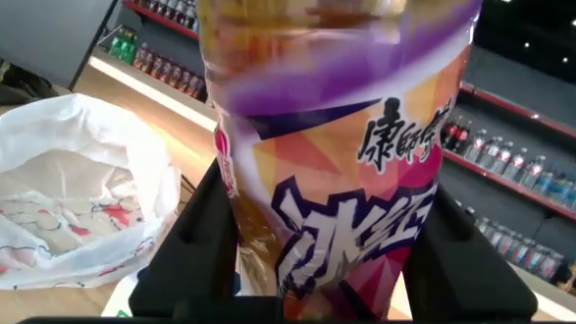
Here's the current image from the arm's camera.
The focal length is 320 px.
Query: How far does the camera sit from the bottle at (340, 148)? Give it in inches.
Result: 2.5 in
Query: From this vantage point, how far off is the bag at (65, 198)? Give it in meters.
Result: 0.466 m
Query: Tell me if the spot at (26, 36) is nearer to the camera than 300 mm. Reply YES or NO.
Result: NO
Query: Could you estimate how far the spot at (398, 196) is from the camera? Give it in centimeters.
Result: 7.1 cm
